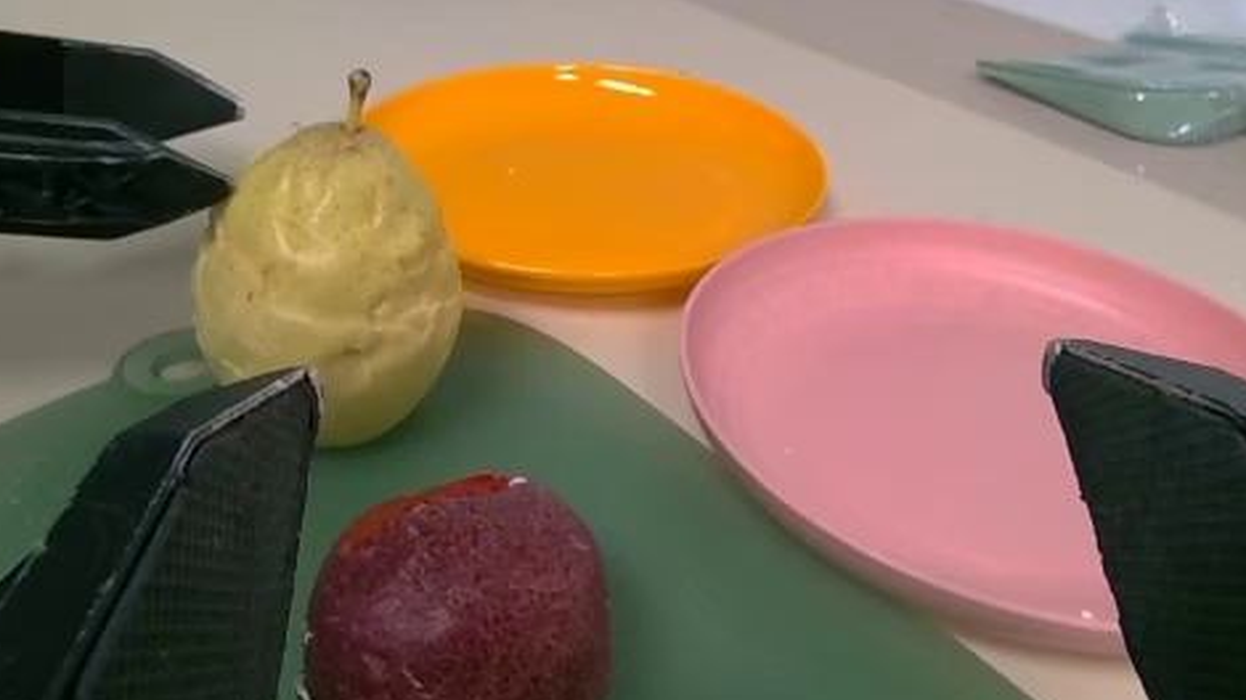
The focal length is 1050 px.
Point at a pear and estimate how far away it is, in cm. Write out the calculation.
Location: (324, 269)
Endpoints: (244, 169), (433, 382)
Apparent size = sqrt((433 - 244)**2 + (382 - 169)**2) = 285 px
Physical size ~ 6.9 cm
Distance from the camera = focal length * physical size / apparent size = 1050 * 6.9 / 285 = 25.4 cm
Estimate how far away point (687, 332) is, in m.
0.302
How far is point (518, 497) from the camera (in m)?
0.197
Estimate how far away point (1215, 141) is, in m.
0.522
